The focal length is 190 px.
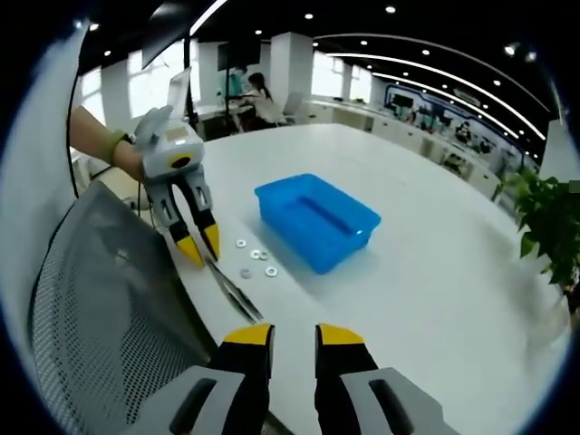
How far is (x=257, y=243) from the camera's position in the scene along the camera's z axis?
281 mm

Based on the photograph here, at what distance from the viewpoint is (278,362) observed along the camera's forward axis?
161mm

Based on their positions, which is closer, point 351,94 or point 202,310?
point 202,310

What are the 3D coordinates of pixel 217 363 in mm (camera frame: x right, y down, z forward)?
(-31, 54, 61)

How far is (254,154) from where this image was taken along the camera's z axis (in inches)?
21.93

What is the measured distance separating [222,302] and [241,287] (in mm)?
31

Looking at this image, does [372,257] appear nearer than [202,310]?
No

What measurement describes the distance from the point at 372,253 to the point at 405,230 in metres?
0.113

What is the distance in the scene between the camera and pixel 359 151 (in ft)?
2.195

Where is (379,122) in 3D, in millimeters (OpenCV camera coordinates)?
(1246, -1569, 2215)

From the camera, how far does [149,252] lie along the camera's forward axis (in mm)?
223

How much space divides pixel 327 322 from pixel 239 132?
244.9 cm

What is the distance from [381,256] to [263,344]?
0.250 m

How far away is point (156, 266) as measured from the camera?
21.7 cm

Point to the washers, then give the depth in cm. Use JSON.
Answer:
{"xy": [256, 256], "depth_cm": 26.4}

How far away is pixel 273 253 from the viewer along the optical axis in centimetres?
26.9

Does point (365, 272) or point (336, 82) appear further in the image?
point (336, 82)

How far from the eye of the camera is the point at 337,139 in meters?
0.783

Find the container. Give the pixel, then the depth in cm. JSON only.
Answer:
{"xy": [317, 217], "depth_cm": 33.1}

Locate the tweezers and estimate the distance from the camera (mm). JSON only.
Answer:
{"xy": [236, 292], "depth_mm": 219}
